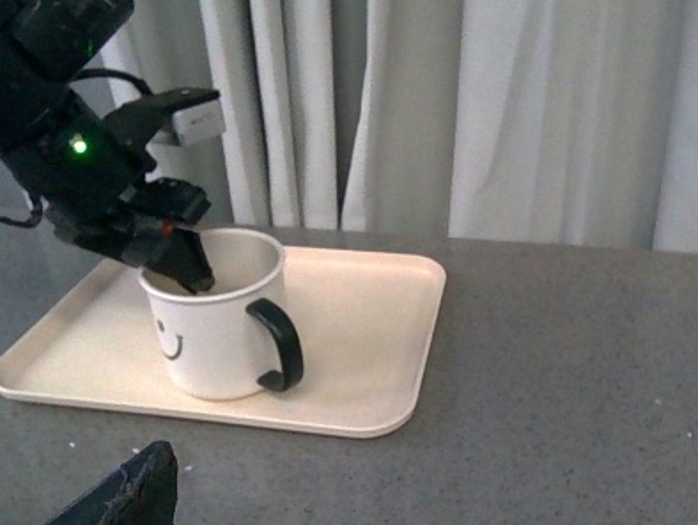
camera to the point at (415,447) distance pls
Looking through the camera, the point at (415,447) is about 43.4 cm away.
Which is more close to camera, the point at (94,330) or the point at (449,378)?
Of the point at (94,330) and the point at (449,378), the shallower in depth is the point at (449,378).
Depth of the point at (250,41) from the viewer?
The distance from the camera to the point at (250,41) is 64.6 cm.
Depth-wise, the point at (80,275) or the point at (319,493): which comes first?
Between the point at (80,275) and the point at (319,493), the one that comes first in depth is the point at (319,493).
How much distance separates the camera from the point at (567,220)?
The camera sees the point at (567,220) at a depth of 64.7 cm.
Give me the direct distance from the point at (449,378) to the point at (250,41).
The estimated distance from the point at (250,41) to the point at (449,378) is 35.3 cm.
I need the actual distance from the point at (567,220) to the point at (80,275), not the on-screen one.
The point at (567,220) and the point at (80,275) are 44.7 cm apart.
